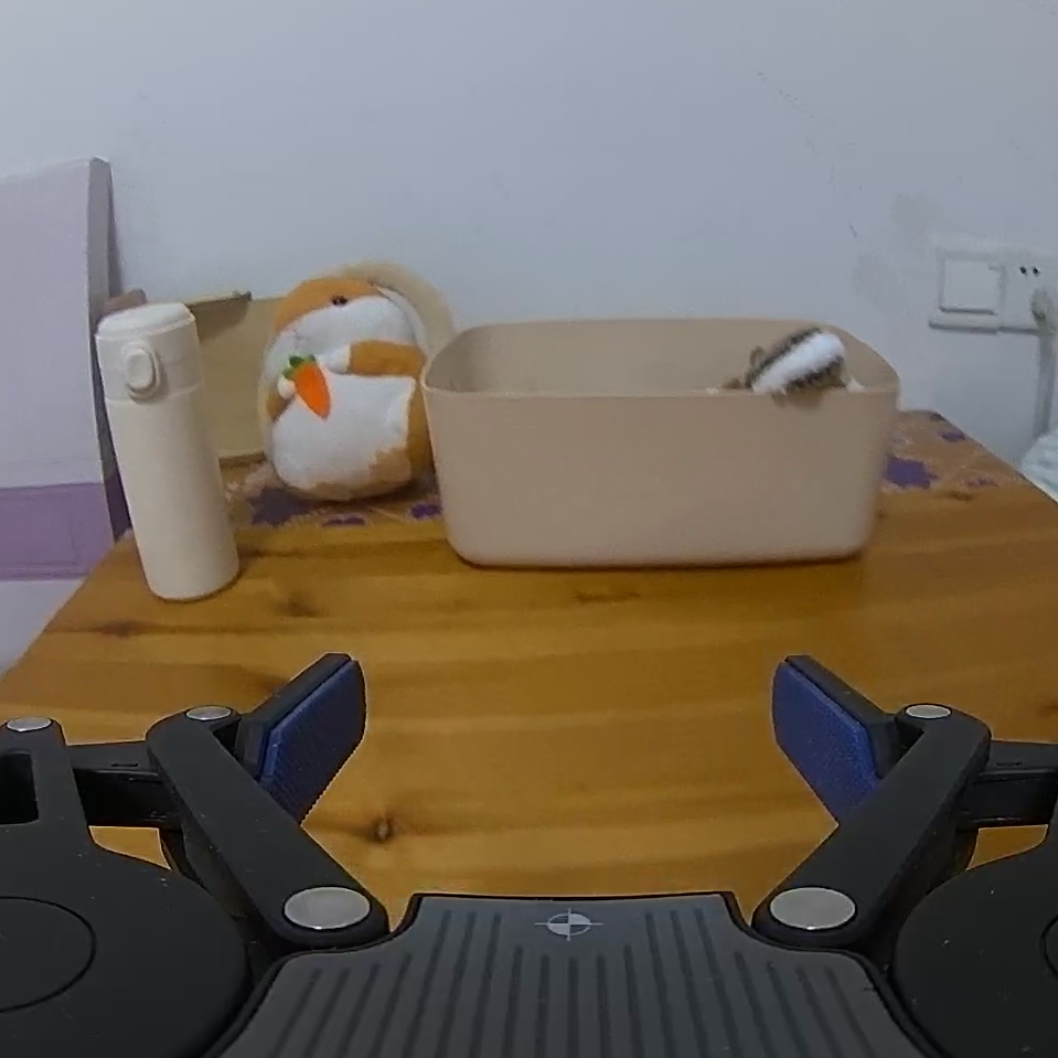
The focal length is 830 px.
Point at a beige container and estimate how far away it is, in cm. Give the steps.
Location: (662, 466)
Edges: (432, 446), (891, 440)
Size in pixels = √((891 − 432)² + (446 − 440)²) = 459 px
Real size ≈ 27.7 cm
Distance from the camera = focal length × real size / size in pixels = 830 × 27.7 / 459 = 50.1 cm
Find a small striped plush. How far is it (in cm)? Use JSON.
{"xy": [800, 366], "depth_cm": 43.6}
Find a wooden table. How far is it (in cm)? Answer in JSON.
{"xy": [574, 622], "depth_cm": 46.1}
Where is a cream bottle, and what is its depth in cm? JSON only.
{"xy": [166, 455], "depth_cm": 44.8}
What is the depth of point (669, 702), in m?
0.391
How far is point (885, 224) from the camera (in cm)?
73.5
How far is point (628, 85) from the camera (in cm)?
67.4
